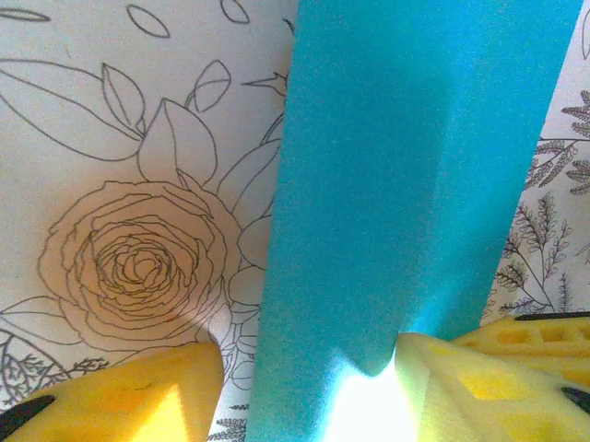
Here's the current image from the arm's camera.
> Compute the depth of the spot at pixel (333, 366) in camera coordinates. Measure in inches. Answer in a sentence.
The depth at the spot at pixel (333, 366) is 3.8 inches.
> how far away is the spot at pixel (25, 252) from the spot at pixel (149, 219)
Measure in inches. Answer in a sentence.
The real-world distance between the spot at pixel (149, 219) and the spot at pixel (25, 252) is approximately 0.9 inches.
> If you measured straight from the spot at pixel (495, 304) to the spot at pixel (333, 366) with a ruler, what would you get? Measure in inches. Answer in a sentence.
The 3D distance between the spot at pixel (495, 304) and the spot at pixel (333, 366) comes to 2.7 inches.
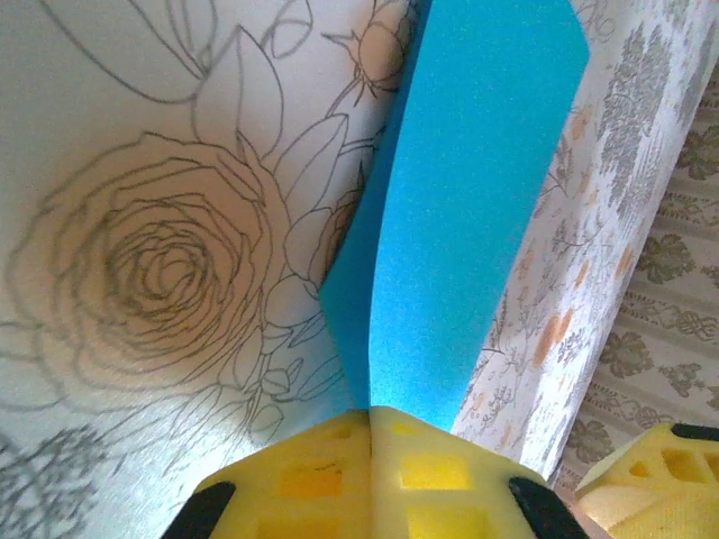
> Compute the depth of the spot at pixel (582, 350) in camera coordinates. Measure in inches. Answer in a sentence.
The depth at the spot at pixel (582, 350) is 16.5 inches.
> how far away is the spot at pixel (474, 416) from the spot at pixel (582, 350)
Measure in inches. Answer in a sentence.
The real-world distance between the spot at pixel (582, 350) and the spot at pixel (474, 416) is approximately 10.4 inches.
> If you measured straight from the spot at pixel (525, 446) to the spot at pixel (397, 417) with a ruler, what would you get? Measure in inches. Answer in a sentence.
The 3D distance between the spot at pixel (525, 446) and the spot at pixel (397, 417) comes to 12.4 inches.
